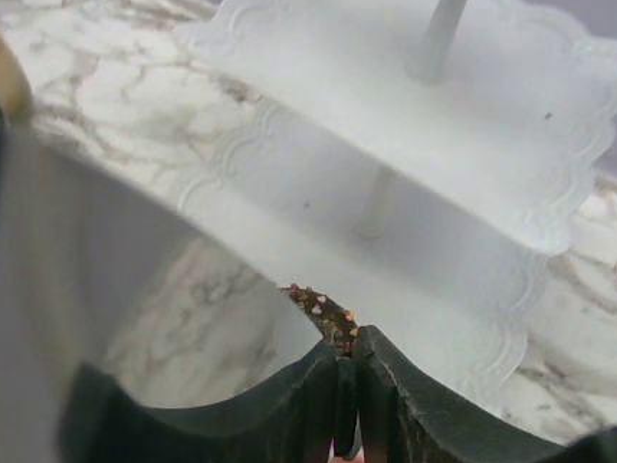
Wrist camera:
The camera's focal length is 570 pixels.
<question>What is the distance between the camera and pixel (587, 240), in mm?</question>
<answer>429</answer>
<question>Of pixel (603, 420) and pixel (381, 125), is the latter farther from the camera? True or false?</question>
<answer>False.</answer>
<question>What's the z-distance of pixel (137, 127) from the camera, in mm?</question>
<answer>444</answer>
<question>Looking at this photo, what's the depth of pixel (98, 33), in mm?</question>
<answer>521</answer>
